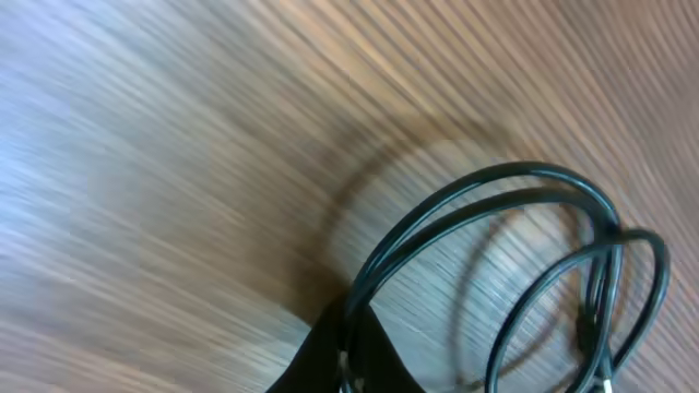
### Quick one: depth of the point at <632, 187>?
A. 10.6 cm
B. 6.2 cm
A. 10.6 cm

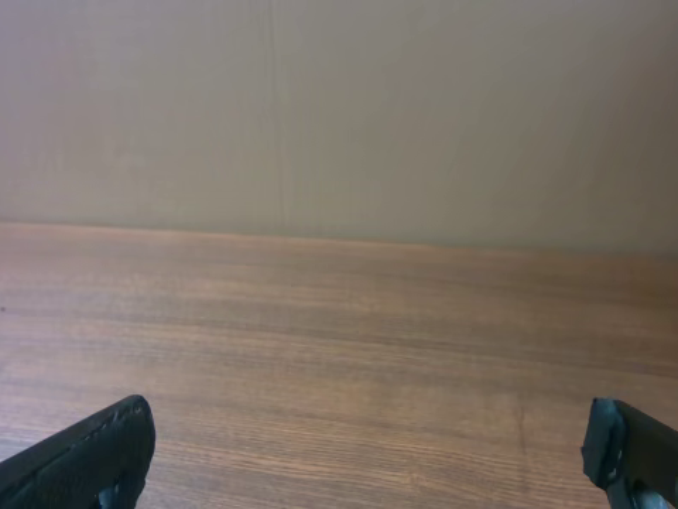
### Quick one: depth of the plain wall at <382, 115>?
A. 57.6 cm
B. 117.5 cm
A. 57.6 cm

